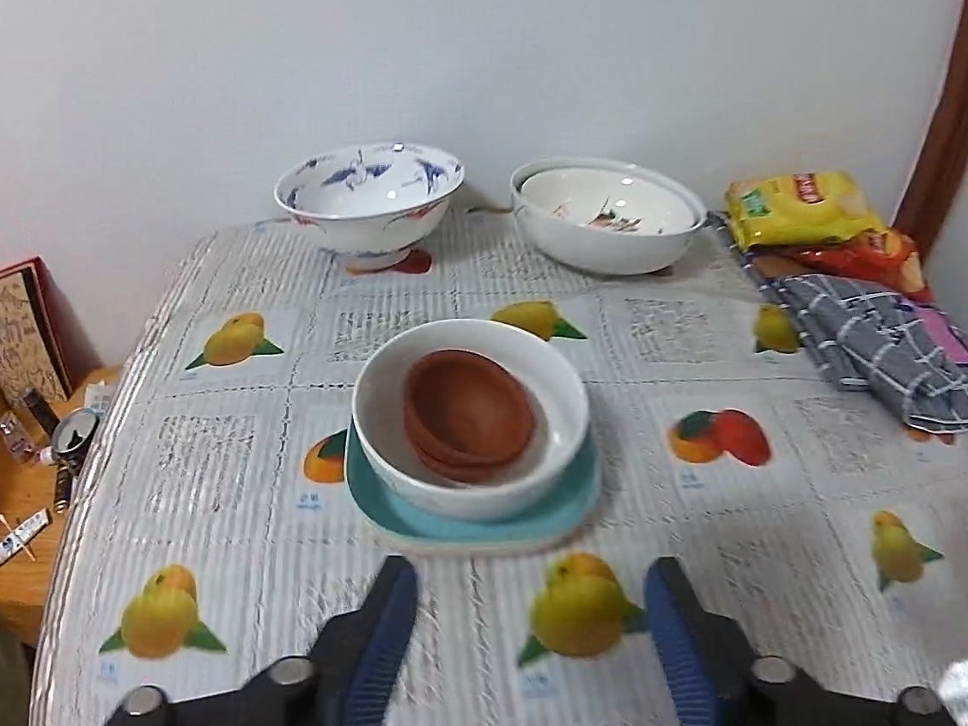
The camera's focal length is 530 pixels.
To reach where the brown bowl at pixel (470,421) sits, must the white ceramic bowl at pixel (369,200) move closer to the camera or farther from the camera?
Closer.

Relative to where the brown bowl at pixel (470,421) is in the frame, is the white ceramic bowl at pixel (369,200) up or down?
Up.

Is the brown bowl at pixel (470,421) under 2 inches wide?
No.

